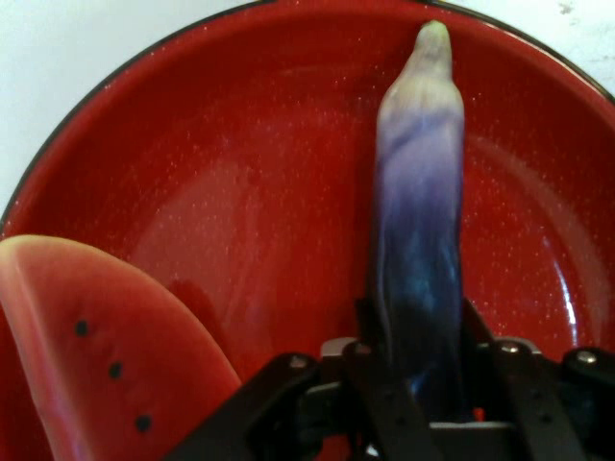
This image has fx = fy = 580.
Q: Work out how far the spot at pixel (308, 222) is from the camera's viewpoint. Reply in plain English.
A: I'd estimate 22.5 cm.
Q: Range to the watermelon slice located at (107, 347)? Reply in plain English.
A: Estimated at 16.3 cm.
